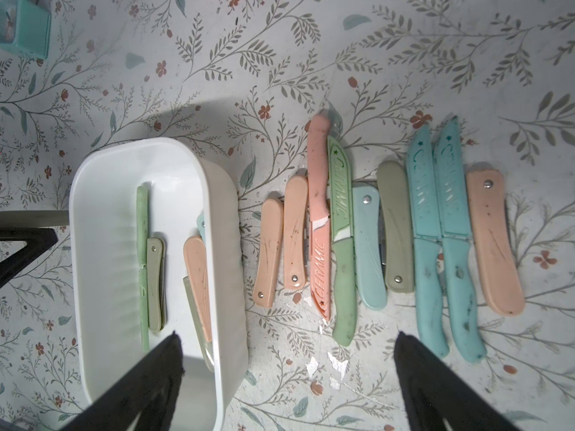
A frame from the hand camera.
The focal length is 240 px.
Q1. fingers -> the green knife @ (340,169): lateral, vertical, depth? In centimetres, please. Digits only. Positive means right and up and forward.
A1. +4, +2, +14

Q2. Can you tell me the distance from the gripper's fingers to the blue-green fruit knife @ (455,225)? In centimetres, please. Digits only.
A2. 16

